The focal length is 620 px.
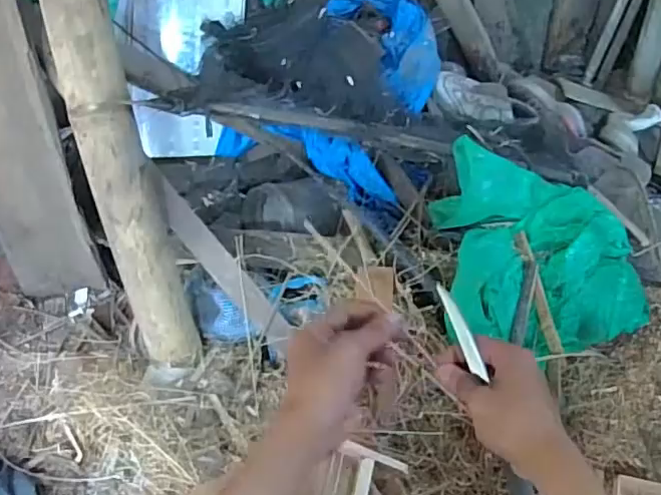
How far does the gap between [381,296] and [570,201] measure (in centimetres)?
33.7

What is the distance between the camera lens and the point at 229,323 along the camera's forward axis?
3.125 ft

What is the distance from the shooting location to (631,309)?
0.868 m

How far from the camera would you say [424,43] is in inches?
46.56

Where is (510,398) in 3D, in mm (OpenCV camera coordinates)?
(122, 99, 395)

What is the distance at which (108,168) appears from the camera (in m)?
0.753

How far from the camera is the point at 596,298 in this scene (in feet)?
2.851

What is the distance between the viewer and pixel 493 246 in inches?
34.92

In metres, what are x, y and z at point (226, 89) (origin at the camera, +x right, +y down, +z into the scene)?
(-0.154, -0.243, 0.911)

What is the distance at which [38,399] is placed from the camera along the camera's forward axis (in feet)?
3.025

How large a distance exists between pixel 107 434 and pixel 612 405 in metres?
0.766

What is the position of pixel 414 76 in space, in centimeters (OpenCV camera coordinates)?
(15.5, -32.6, 113.3)

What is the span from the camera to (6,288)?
41.61 inches

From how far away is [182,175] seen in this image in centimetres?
113.2

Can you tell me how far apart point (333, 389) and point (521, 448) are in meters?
0.130
